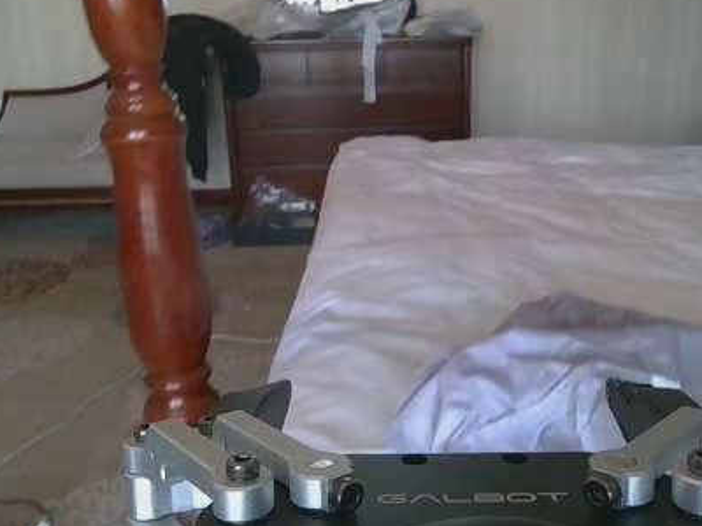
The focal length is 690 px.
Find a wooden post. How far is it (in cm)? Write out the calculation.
Location: (143, 134)
Endpoints: (107, 117), (173, 107)
Size in pixels = √((173 - 107)² + (117 - 107)²) = 67 px
Physical size ≈ 6.6 cm
Depth = focal length × physical size / size in pixels = 690 × 6.6 / 67 = 68.0 cm
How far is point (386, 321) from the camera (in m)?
0.74
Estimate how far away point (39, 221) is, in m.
3.51
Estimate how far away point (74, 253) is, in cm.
301.8
